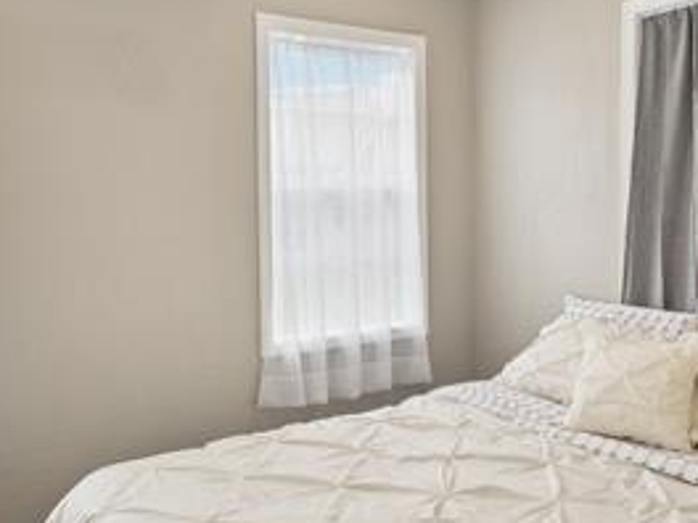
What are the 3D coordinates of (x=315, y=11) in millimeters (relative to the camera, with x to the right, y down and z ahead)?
(-155, -1187, 3282)

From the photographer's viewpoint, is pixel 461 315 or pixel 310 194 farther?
pixel 461 315

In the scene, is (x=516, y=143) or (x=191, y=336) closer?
(x=191, y=336)

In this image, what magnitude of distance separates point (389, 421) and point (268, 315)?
2.83 ft

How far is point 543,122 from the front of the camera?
3.49 m

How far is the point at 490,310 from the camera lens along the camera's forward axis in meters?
3.86

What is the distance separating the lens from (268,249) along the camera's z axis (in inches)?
126

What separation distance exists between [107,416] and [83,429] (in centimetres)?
10

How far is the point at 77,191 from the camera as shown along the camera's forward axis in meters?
2.76

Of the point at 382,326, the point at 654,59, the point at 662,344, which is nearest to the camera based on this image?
the point at 662,344

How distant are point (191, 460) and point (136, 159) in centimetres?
125

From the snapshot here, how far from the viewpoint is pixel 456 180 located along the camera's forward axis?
3.86 m

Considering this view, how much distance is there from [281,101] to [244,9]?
1.43ft

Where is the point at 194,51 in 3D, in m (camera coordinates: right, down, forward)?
(-0.66, -0.90, 2.97)

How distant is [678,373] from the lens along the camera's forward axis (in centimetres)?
240

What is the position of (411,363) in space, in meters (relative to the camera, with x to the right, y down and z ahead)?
(0.32, 0.50, 3.69)

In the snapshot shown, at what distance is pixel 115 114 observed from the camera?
2.81m

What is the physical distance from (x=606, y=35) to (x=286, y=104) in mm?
1481

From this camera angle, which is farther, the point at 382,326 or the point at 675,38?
the point at 382,326

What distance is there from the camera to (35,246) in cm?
268

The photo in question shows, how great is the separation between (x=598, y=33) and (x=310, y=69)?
1.33 metres

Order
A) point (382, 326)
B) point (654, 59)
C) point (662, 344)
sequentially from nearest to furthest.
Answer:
point (662, 344) → point (654, 59) → point (382, 326)

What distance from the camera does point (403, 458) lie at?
7.51 feet
